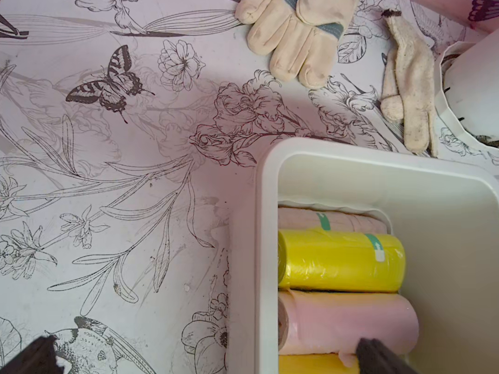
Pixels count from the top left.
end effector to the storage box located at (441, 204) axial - 18 centimetres.
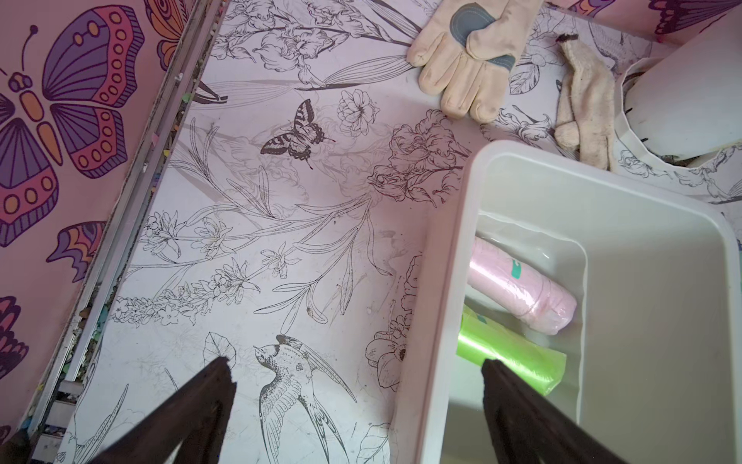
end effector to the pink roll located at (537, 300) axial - 15 centimetres.
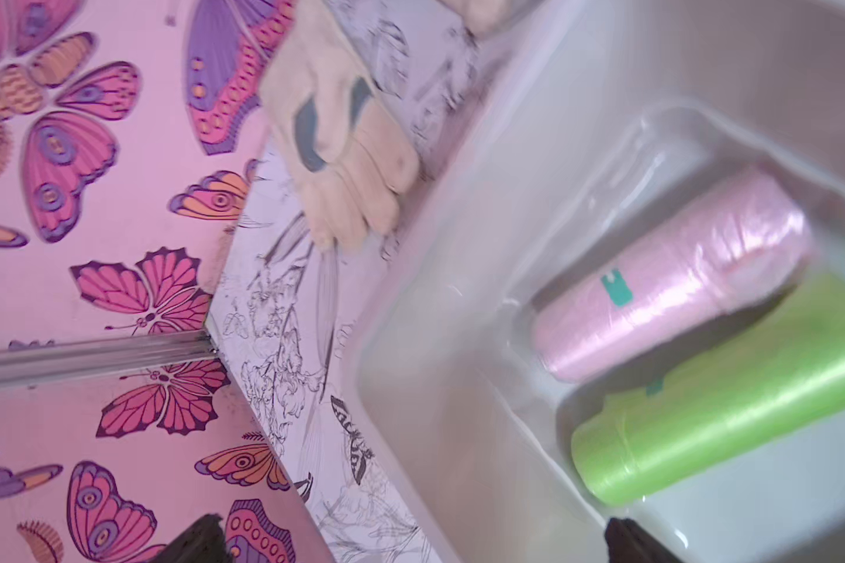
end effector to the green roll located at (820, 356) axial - 8 centimetres.
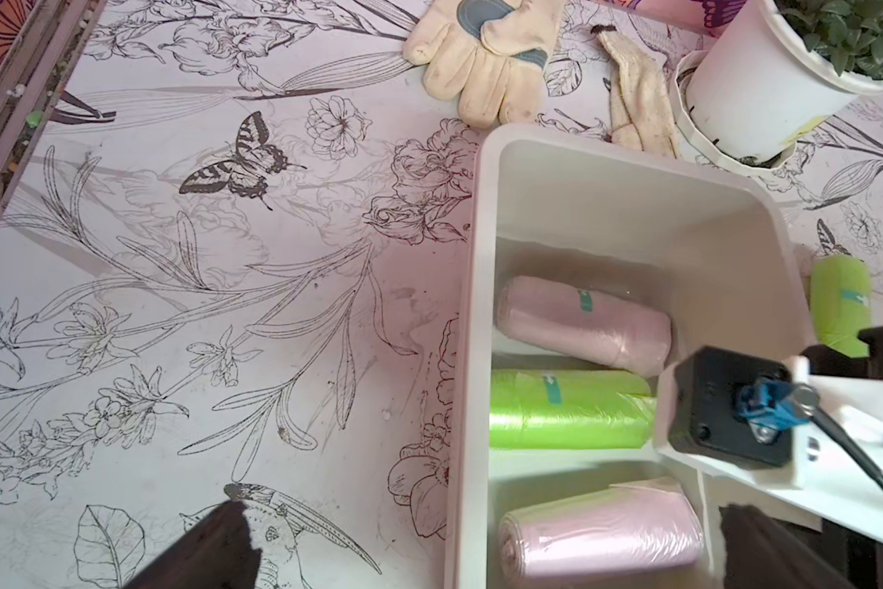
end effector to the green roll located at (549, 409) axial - 19 centimetres.
